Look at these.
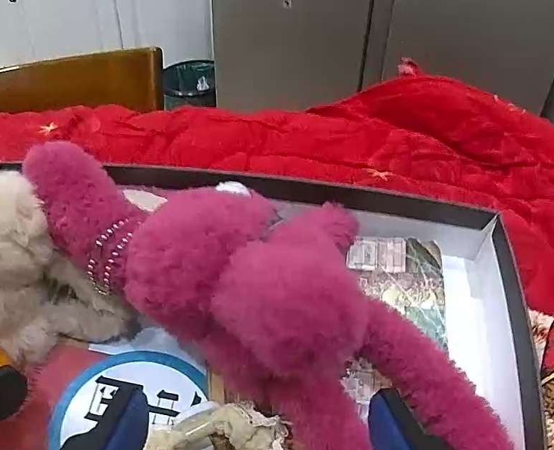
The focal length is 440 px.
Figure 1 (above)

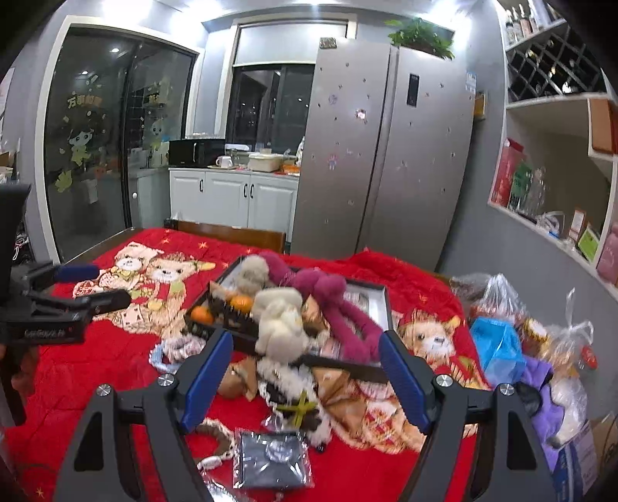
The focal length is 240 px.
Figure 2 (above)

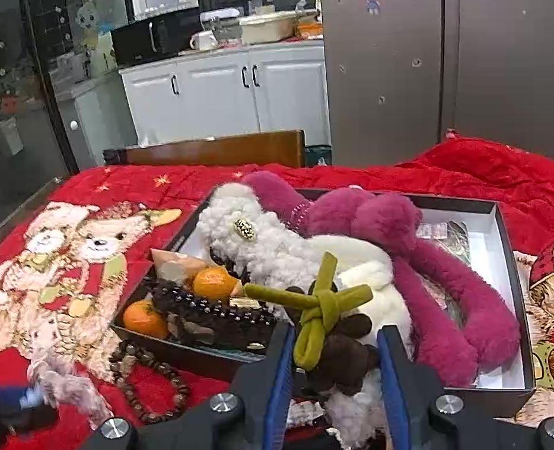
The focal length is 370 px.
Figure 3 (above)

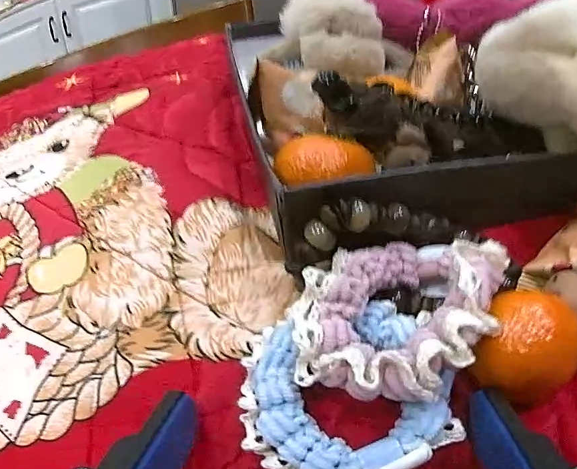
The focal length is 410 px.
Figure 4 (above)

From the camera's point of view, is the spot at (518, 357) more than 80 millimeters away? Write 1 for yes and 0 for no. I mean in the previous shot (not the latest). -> 1
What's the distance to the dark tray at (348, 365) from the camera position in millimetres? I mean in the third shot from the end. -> around 289 millimeters
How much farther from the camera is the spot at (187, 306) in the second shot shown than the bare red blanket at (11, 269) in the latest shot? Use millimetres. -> 214 millimeters
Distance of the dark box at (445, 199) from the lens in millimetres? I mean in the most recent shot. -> around 147 millimeters
